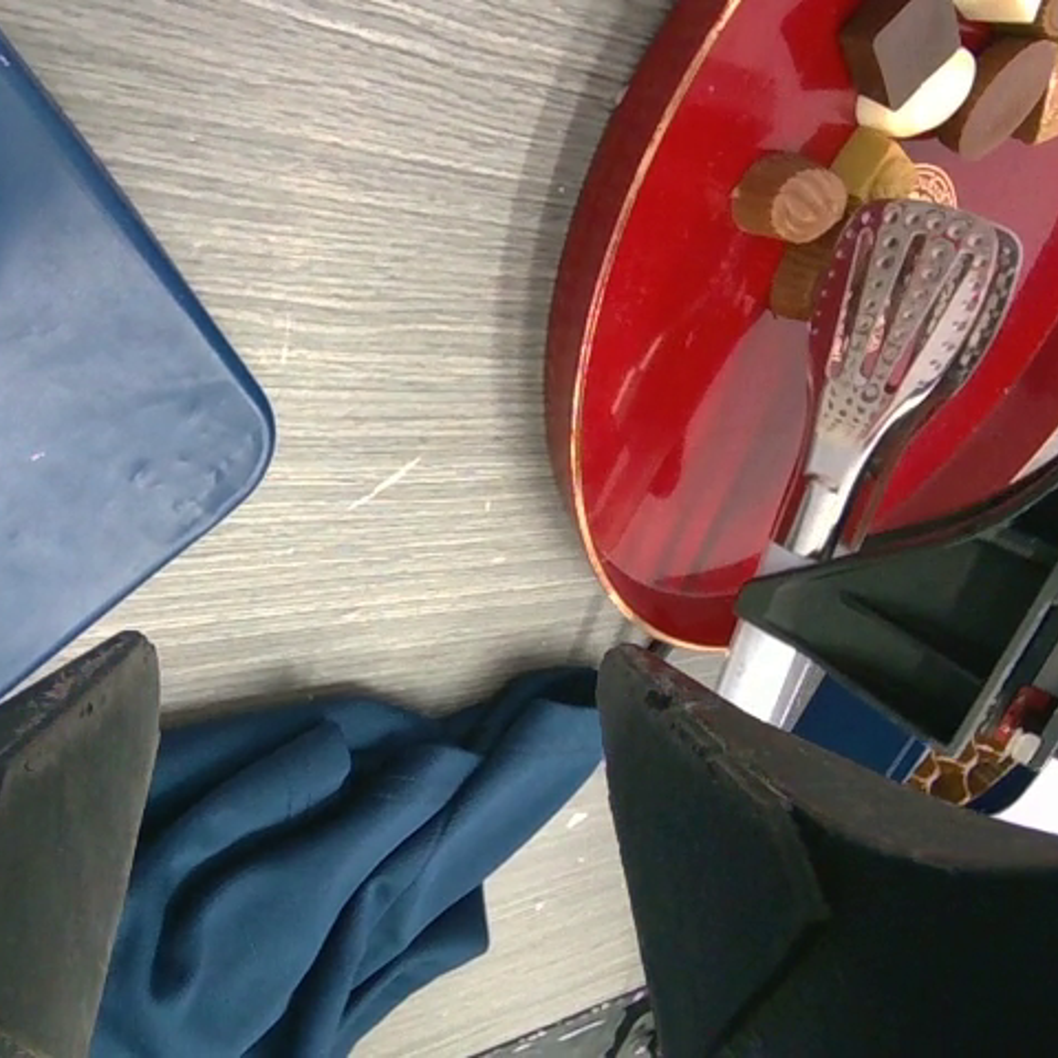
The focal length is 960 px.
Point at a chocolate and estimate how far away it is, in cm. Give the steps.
Location: (790, 197)
Edges: (780, 239), (797, 155)
Size in the image = sqrt((797 - 780)**2 + (239 - 155)**2) = 86 px
True size ~ 2.3 cm
Depth = focal length * true size / size in the image = 960 * 2.3 / 86 = 25.7 cm
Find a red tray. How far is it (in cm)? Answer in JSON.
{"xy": [679, 373], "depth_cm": 31.5}
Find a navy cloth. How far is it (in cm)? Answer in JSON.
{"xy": [340, 814], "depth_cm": 30.4}
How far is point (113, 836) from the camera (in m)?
0.12
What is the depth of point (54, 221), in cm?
19.1
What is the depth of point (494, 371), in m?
0.28
